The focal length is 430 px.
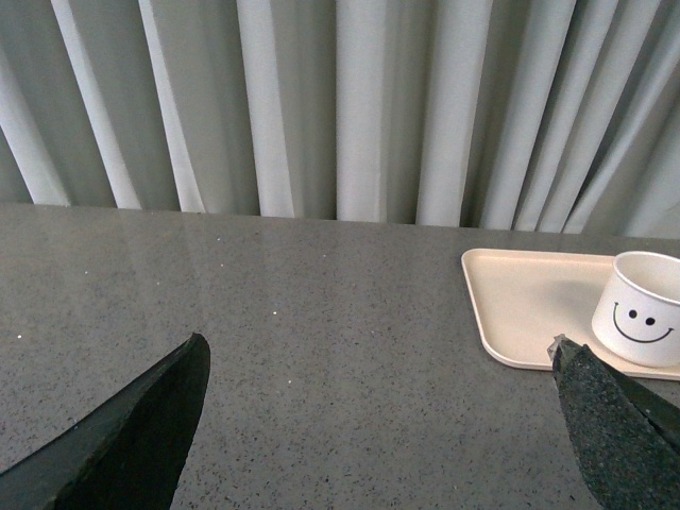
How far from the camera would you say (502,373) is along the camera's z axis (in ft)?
1.35

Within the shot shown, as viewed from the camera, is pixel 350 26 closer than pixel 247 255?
Yes

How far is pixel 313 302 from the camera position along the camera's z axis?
1.674 ft

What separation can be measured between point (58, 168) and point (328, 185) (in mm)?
462

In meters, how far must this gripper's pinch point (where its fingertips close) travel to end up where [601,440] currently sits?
0.05

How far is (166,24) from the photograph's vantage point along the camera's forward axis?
0.54m

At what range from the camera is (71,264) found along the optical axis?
0.58 metres

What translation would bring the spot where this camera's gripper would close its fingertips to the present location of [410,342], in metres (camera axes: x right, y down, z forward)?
(0.066, 0.064, 0.347)

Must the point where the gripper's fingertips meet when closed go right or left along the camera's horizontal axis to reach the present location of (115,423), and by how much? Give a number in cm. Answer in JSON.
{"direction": "left", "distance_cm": 4.6}

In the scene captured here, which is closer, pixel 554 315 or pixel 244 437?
pixel 244 437

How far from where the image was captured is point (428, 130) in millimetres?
620

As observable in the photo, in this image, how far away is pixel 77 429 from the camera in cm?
6.8

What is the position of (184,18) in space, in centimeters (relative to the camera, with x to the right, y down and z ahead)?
(-20.2, -31.7, 54.7)

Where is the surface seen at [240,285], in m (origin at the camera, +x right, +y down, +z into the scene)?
(-0.126, 0.030, 0.541)

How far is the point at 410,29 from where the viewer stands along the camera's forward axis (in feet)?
1.82

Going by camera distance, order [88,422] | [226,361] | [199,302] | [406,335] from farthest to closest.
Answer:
[199,302] → [406,335] → [226,361] → [88,422]

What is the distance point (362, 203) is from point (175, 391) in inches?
24.37

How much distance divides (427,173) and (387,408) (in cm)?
39.9

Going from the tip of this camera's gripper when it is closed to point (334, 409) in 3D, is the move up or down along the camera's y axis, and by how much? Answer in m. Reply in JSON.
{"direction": "down", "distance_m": 0.109}

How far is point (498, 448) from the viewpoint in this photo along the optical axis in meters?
0.34

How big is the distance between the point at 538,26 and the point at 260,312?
0.48 meters

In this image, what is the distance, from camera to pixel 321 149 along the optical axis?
670 millimetres

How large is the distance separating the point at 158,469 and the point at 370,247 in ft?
1.85

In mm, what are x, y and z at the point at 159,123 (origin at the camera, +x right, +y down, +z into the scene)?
(-280, -214, 656)

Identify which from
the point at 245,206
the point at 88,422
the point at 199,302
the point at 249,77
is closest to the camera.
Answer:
the point at 88,422

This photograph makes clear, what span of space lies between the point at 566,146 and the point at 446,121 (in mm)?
173

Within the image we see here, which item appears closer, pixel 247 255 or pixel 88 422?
pixel 88 422
